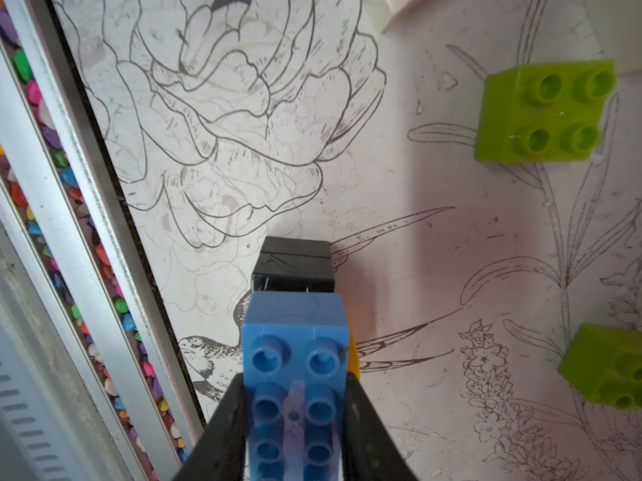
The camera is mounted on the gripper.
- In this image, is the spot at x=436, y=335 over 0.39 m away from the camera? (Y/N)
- N.
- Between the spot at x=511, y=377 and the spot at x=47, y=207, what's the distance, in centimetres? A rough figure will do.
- 27 cm.
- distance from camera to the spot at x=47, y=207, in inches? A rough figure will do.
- 5 in.
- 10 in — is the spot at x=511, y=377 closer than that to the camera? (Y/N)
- Y.
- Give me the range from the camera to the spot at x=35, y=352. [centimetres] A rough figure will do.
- 15 cm.
